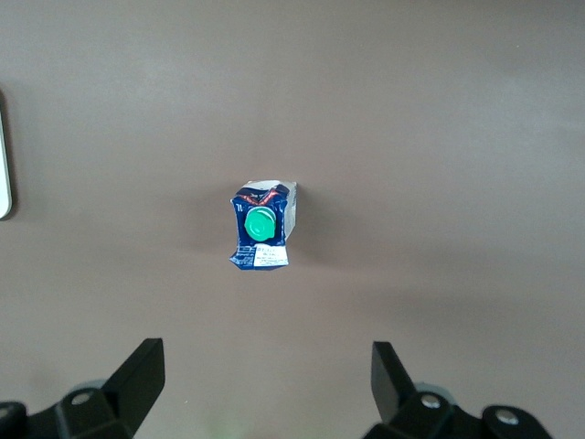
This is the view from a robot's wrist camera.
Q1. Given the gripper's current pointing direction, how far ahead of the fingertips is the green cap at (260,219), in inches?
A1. 7.8 inches.

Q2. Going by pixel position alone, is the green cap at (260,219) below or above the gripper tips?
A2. Above.

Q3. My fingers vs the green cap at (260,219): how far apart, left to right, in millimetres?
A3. Left 21 millimetres.

